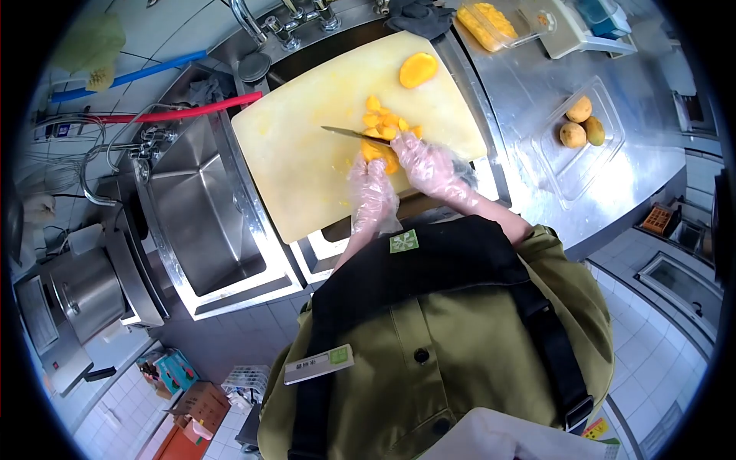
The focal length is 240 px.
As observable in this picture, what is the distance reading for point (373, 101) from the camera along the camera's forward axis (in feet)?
1.312

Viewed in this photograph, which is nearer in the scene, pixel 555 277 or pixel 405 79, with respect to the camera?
pixel 555 277

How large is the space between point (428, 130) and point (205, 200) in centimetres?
84.7

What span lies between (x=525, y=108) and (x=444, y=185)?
30.0 centimetres

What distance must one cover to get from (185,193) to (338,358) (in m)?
0.903

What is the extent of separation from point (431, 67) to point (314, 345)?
49.8 cm

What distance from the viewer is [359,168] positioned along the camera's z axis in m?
0.343

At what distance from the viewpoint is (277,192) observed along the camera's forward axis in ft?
1.501

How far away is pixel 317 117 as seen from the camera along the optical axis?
1.390 feet

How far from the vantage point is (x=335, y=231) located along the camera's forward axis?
1.590 ft

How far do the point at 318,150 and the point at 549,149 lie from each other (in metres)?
0.504

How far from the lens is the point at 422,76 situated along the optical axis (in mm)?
380

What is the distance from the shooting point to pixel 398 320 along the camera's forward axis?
20.4 cm

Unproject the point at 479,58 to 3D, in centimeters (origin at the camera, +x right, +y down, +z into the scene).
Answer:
(22.4, -35.7, 35.5)

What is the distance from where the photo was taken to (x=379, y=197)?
1.090 ft

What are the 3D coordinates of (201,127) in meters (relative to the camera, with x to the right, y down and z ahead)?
(-0.713, -0.435, 0.733)

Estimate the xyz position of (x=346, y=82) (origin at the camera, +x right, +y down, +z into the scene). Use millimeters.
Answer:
(-49, -297, 404)

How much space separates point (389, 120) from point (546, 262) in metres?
0.354

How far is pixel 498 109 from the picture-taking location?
1.273 ft
